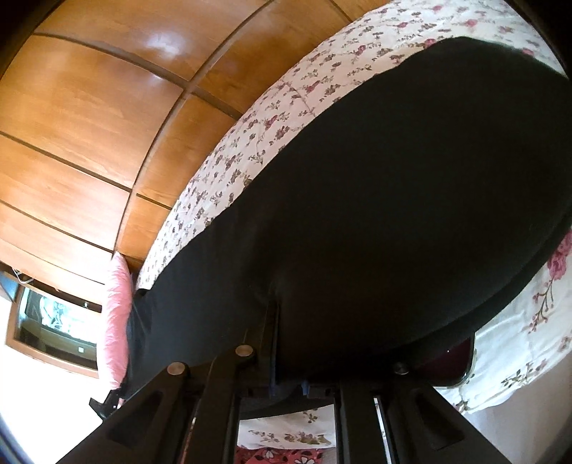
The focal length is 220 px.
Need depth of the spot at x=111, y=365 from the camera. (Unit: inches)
19.7 inches
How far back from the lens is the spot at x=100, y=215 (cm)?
60.0 centimeters
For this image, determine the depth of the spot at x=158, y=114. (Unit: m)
0.409 meters
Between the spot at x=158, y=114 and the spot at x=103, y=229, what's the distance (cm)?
54.2 centimeters
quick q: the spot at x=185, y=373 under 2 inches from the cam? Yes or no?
no
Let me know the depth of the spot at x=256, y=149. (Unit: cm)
28.9 centimeters
